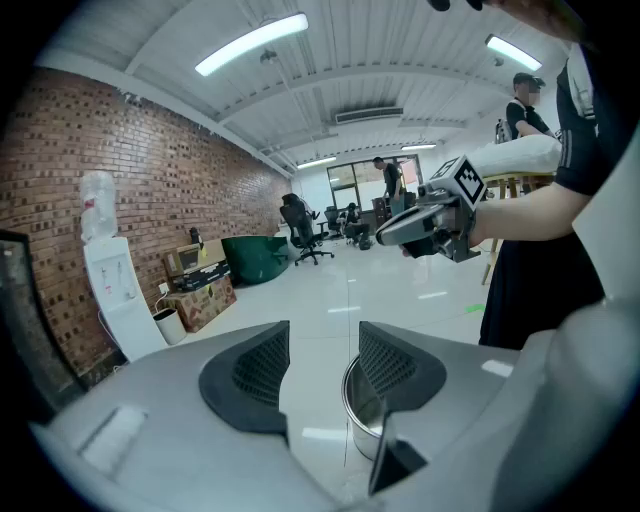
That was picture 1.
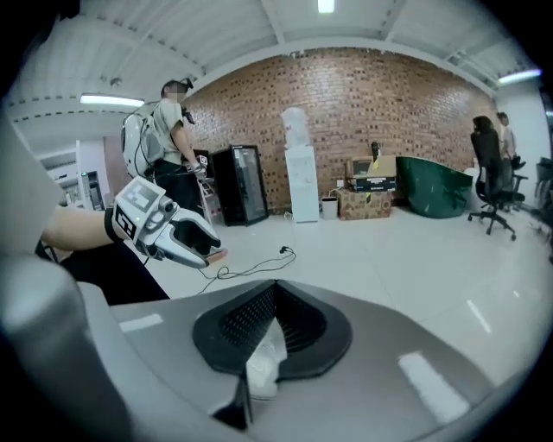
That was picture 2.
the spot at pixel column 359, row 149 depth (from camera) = 1.481 m
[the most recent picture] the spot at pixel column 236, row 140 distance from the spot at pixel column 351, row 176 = 1.721 m
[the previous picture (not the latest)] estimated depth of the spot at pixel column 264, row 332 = 0.073 m
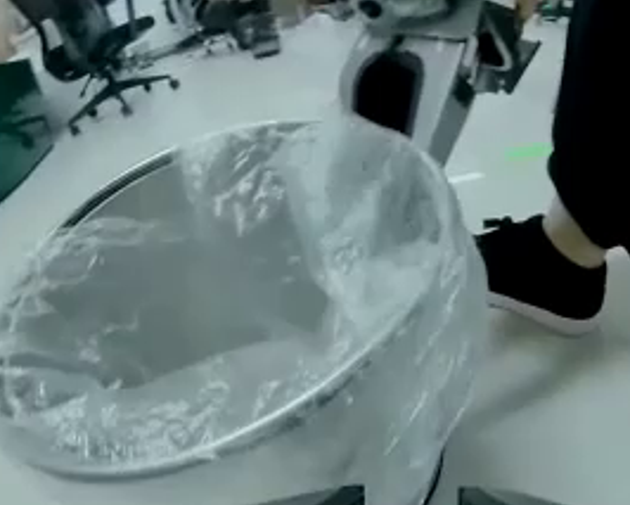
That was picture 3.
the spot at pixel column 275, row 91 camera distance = 1.610 m
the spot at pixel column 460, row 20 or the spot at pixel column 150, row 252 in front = the spot at pixel column 460, row 20
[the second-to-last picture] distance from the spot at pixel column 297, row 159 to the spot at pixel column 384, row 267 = 1.248 m
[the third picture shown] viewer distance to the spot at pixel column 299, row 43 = 2.734 m
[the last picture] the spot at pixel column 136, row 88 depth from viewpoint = 2.447 m
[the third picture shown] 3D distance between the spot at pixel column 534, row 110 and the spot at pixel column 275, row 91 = 1.079 m
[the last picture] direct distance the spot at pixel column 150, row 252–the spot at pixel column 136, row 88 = 2.720 m
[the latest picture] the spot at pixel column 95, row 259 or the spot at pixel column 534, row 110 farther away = the spot at pixel column 534, row 110
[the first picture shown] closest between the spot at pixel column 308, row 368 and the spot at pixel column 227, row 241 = the spot at pixel column 308, row 368
